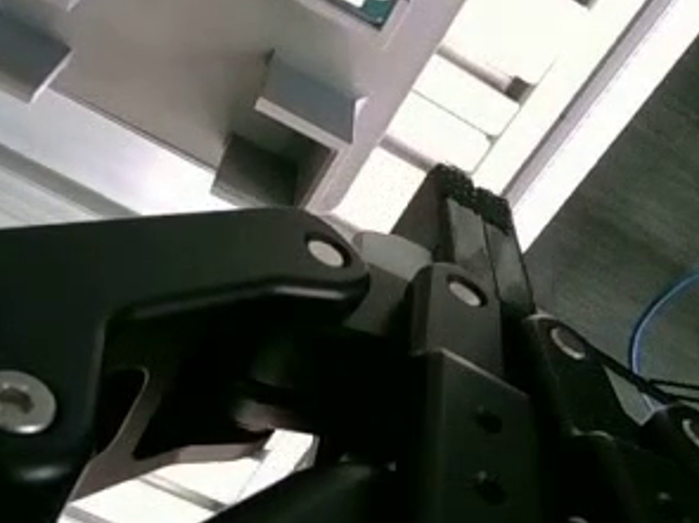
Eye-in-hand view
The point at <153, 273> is 9.2 inches above the table.
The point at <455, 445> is 9.9 inches above the table.
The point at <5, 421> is 10.3 inches above the table.
